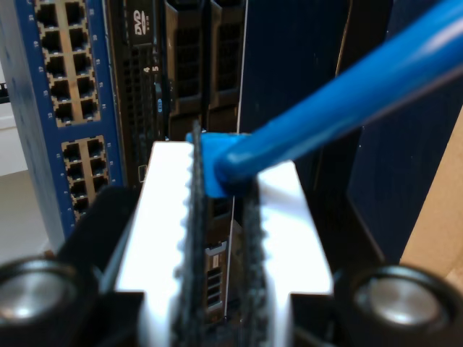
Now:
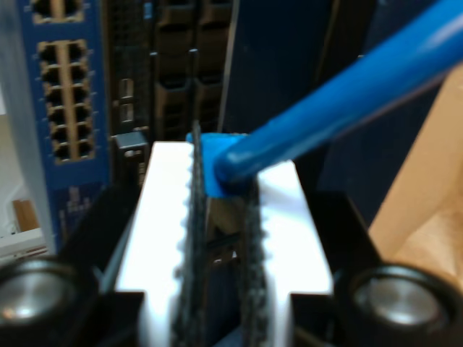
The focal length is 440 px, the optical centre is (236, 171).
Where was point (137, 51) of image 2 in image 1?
[150, 140]
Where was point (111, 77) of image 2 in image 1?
[128, 165]
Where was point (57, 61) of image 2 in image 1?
[77, 157]
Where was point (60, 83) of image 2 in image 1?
[81, 176]
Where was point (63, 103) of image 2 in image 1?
[85, 193]
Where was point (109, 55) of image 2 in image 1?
[125, 146]
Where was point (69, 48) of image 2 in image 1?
[88, 145]
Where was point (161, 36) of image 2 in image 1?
[171, 124]
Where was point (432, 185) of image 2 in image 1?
[446, 242]
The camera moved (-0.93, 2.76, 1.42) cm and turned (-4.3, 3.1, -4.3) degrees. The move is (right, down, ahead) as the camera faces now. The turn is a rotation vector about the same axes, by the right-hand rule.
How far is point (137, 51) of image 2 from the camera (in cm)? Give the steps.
In image 1: (150, 140)
Lens distortion: small
Corrected for the turn = (150, 140) rotated by (4.3, -3.1, 4.3) degrees = (128, 99)
Disparity in y = 99 - 51 = 48 px
Pixels from centre = 99 - 171 = -72 px
Depth = (focal length · move down - pixels from centre · move ahead) / disparity = (440 · 2.76 - (-72) · 1.42) / 48 = (1214.4 - (-102.24)) / 48 = 1316.64 / 48 = 27.4 cm
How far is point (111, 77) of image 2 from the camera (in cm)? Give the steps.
In image 1: (128, 165)
Lens distortion: small
Corrected for the turn = (128, 165) rotated by (4.3, -3.1, 4.3) degrees = (104, 122)
Disparity in y = 122 - 77 = 45 px
Pixels from centre = 122 - 171 = -49 px
Depth = (focal length · move down - pixels from centre · move ahead) / disparity = (440 · 2.76 - (-49) · 1.42) / 45 = (1214.4 - (-69.58)) / 45 = 1283.98 / 45 = 28.5 cm
